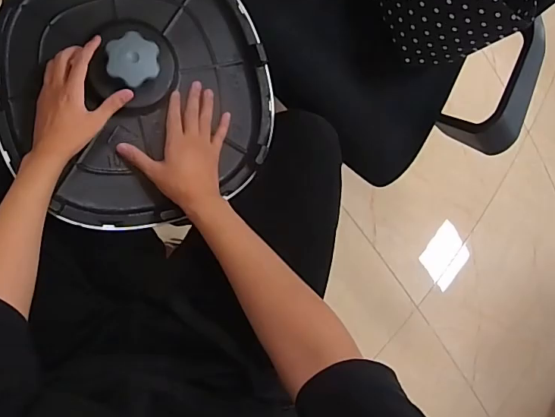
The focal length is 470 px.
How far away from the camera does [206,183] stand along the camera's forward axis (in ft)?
1.917

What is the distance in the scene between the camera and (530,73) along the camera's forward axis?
723 millimetres

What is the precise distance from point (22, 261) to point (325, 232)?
415 millimetres

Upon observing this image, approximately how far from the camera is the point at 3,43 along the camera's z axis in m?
0.500

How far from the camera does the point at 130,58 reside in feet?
1.854

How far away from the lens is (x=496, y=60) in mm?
1625

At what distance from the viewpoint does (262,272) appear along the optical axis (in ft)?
1.581

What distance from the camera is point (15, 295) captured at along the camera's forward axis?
37.6 centimetres

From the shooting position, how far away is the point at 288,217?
68.6 centimetres

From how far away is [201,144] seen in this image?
60.8cm

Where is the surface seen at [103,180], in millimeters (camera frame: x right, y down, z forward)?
(-223, -34, 569)

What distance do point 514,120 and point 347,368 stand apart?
0.522m

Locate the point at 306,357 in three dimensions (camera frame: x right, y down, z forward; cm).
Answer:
(3.3, 14.1, 43.0)

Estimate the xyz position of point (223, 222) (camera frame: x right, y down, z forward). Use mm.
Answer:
(-63, 16, 544)
